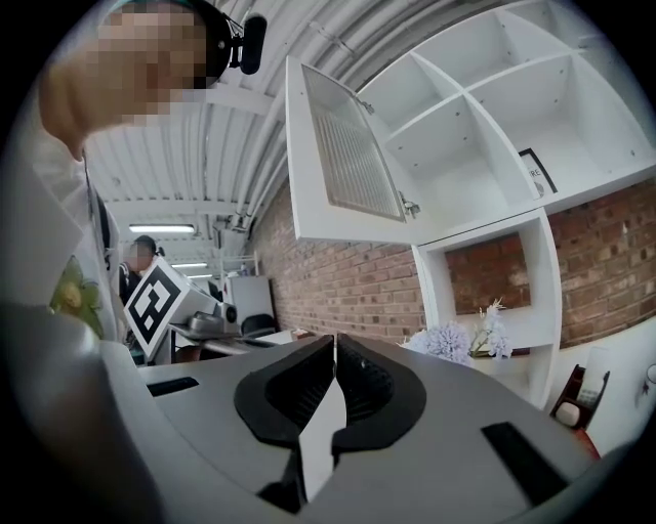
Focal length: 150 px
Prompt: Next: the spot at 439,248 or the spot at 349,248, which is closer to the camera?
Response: The spot at 439,248.

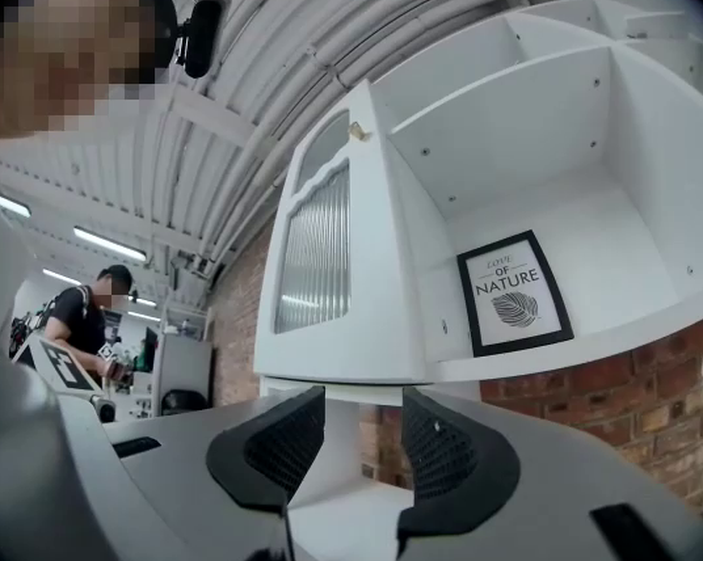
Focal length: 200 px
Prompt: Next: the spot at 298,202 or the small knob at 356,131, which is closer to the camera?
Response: The small knob at 356,131.

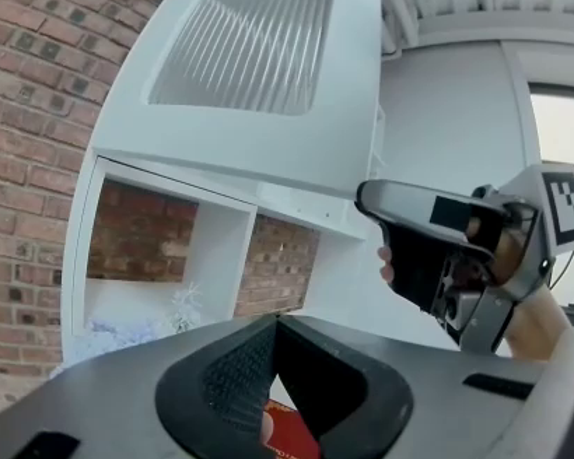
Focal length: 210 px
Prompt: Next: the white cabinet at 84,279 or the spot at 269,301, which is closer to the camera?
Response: The white cabinet at 84,279.

